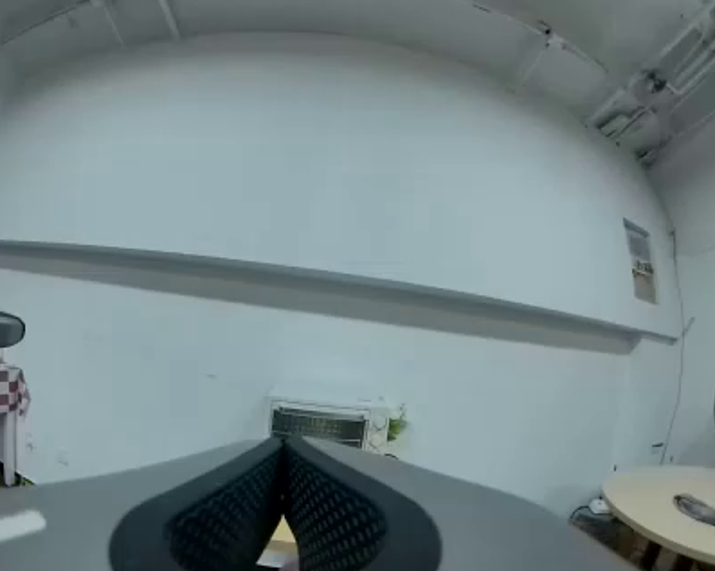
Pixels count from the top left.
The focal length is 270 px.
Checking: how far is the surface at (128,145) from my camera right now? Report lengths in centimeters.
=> 96.1 centimeters.
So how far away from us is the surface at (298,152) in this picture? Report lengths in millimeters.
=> 1146 millimeters.
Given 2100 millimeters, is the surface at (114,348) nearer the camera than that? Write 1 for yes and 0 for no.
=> 1
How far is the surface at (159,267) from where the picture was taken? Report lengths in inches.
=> 42.0 inches.
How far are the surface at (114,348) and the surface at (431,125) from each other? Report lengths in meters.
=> 1.957 meters.
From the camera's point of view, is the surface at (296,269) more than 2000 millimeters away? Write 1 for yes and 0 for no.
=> 0
